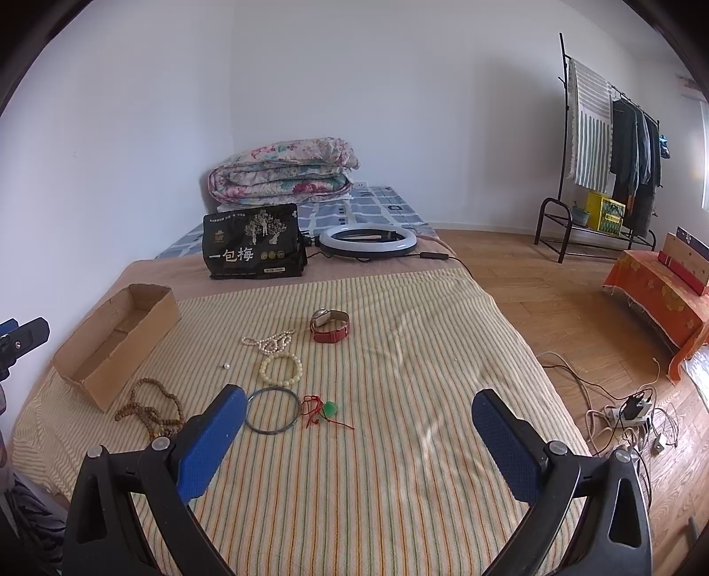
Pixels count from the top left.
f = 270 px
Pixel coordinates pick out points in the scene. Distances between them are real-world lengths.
[INFO] distance between the spot at column 338, row 437 and the spot at column 395, row 515: 10.3 centimeters.
[INFO] distance the spot at column 426, row 124 to the spot at column 259, row 478: 190.0 centimeters.
[INFO] the spot at column 497, row 520 distance to camera: 16.9 centimeters.
[INFO] spatial distance the spot at column 241, row 383 to the spot at column 516, row 195: 217.2 centimeters.
[INFO] viewer distance to the spot at column 241, row 383: 32.3 centimeters.
[INFO] the spot at column 338, row 437 depth value: 26.3 centimeters.
[INFO] distance from camera to the spot at column 259, row 478: 21.8 centimeters.
[INFO] which nearer the spot at column 426, row 124 or the spot at column 516, row 195: The spot at column 426, row 124.
